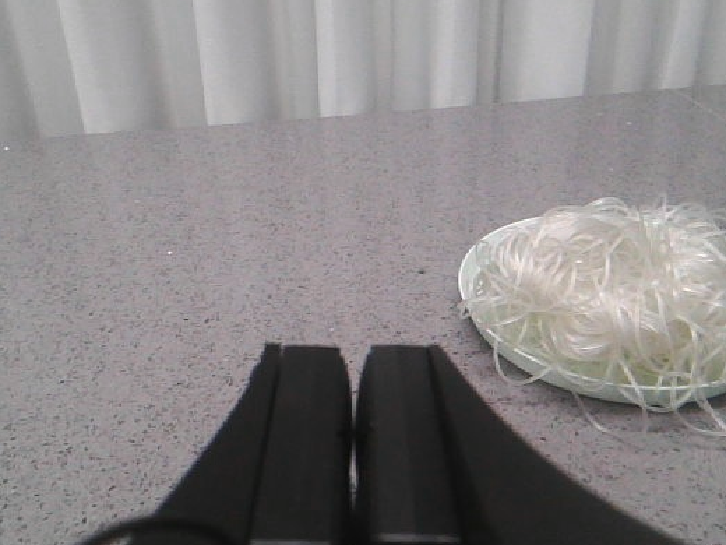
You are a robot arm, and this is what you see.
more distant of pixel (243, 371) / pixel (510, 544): Pixel (243, 371)
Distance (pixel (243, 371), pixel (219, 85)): 432 mm
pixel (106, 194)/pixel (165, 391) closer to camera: Pixel (165, 391)
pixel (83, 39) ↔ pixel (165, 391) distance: 471 mm
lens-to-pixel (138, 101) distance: 745 mm
